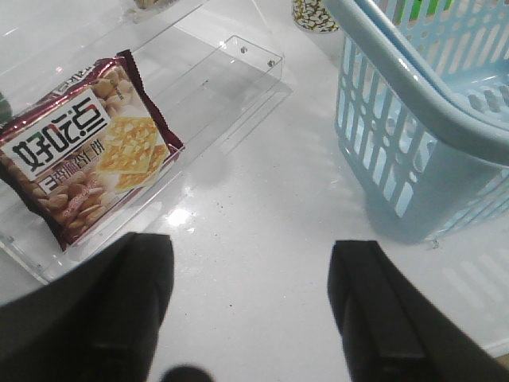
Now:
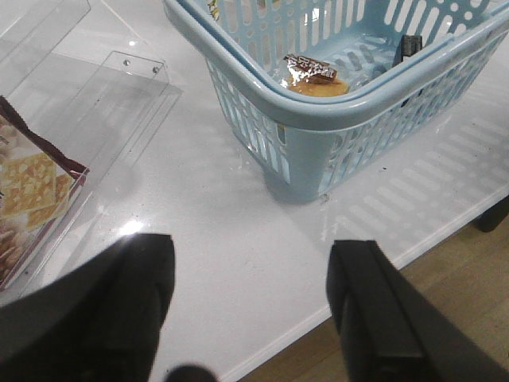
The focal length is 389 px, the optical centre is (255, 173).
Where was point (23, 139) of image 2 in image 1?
[136, 99]
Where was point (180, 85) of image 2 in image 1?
[291, 85]
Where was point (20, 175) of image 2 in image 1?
[124, 134]
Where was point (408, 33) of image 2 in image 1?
out of view
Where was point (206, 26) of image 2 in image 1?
[371, 17]
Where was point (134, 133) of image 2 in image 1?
[235, 122]
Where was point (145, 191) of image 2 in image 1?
[234, 183]
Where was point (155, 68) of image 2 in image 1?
[271, 62]
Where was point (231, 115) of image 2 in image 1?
[347, 126]
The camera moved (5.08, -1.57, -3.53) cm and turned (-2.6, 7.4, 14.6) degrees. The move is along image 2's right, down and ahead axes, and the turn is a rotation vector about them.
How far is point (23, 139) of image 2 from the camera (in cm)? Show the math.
Same point in image 1: (136, 99)
Lens distortion: small
Without the rotation = (136, 99) rotated by (2.6, -7.4, -14.6) degrees = (59, 117)
Parallax in x = 59 − 23 = 36 px
Pixels from centre = 59 − 255 = -196 px
Depth = (focal length × move right − pixels from centre × move ahead) ÷ parallax = (389 × 5.08 − (-196) × (-3.53)) ÷ 36 = (1976.12 − 691.88) ÷ 36 = 1284.24 ÷ 36 = 35.7 cm
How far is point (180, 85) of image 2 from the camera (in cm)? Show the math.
Same point in image 1: (291, 85)
Lens distortion: small
Without the rotation = (291, 85) rotated by (2.6, -7.4, -14.6) degrees = (215, 66)
Parallax in x = 215 − 180 = 35 px
Pixels from centre = 215 − 255 = -40 px
Depth = (focal length × move right − pixels from centre × move ahead) ÷ parallax = (389 × 5.08 − (-40) × (-3.53)) ÷ 35 = (1976.12 − 141.2) ÷ 35 = 1834.92 ÷ 35 = 52.4 cm
